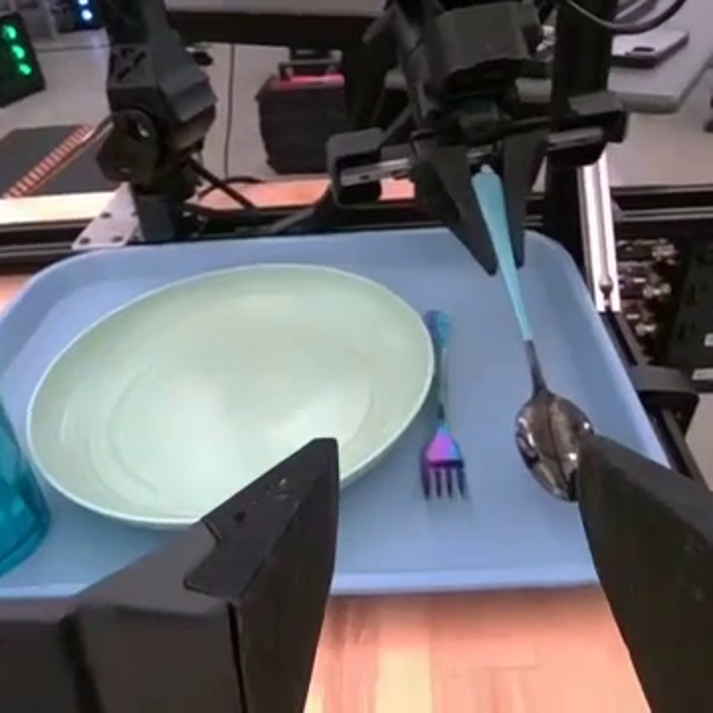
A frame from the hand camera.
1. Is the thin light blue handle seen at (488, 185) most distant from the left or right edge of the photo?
left
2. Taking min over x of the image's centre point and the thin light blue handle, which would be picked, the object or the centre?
the centre
